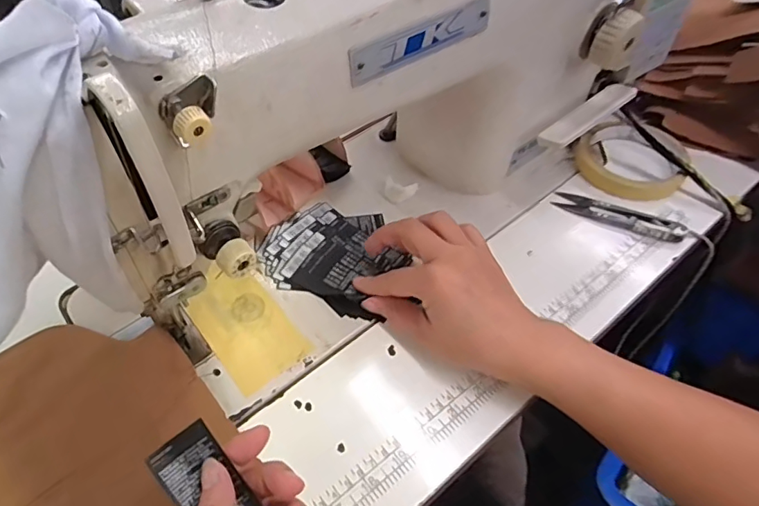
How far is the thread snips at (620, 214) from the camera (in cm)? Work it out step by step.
Endpoints: (552, 202), (684, 238)
True size ≈ 11.7 cm
Size in pixels = √((684 - 552)² + (238 - 202)²) = 137 px
Focal length ≈ 510 px
Distance from the camera = focal length × true size / size in pixels = 510 × 11.7 / 137 = 43.6 cm
